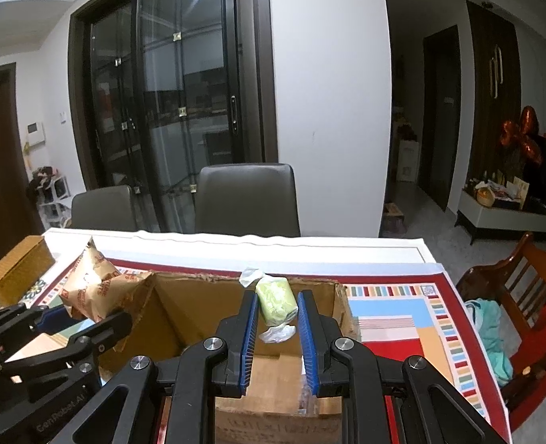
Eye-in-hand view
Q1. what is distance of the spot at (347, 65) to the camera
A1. 100.0 cm

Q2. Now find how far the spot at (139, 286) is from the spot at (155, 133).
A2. 160.0 cm

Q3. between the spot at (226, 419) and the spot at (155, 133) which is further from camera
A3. the spot at (155, 133)

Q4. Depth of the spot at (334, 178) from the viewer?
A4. 129.5 cm

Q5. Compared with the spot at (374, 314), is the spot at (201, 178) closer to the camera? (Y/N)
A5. N

